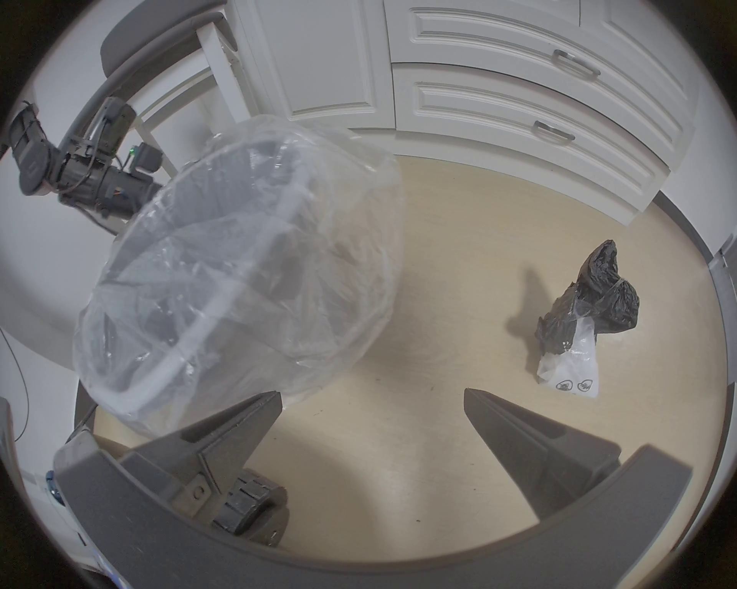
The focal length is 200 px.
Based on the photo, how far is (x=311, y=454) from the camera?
218 mm

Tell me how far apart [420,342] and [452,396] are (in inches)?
3.41

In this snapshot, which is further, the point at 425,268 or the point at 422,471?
the point at 425,268

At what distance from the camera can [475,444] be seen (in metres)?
0.201

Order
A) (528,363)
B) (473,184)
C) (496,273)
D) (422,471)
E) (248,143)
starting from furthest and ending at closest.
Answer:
(473,184), (496,273), (528,363), (422,471), (248,143)

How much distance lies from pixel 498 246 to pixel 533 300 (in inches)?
4.74

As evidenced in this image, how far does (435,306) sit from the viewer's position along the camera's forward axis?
0.297m

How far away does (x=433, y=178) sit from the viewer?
0.450m

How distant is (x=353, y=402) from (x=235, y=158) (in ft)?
1.002

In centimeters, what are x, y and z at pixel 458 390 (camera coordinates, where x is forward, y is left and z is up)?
(23.7, -12.1, -12.7)

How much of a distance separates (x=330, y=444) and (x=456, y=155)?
0.700 metres

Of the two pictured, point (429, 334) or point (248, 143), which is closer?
point (248, 143)

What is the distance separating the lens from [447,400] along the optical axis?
234 mm

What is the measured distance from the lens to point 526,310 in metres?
0.272

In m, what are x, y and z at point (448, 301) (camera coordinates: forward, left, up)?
(0.298, -0.126, -0.010)

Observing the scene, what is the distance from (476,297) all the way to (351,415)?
0.256 m

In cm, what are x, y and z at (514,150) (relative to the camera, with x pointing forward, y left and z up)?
(36.4, -37.2, 37.0)

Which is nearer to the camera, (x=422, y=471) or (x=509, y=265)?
(x=422, y=471)

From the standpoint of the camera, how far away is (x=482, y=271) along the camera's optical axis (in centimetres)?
31.4

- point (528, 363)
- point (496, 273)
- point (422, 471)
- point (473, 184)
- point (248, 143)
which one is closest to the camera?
point (248, 143)

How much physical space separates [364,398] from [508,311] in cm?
25.4

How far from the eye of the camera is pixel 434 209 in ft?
1.297

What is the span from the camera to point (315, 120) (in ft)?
1.569
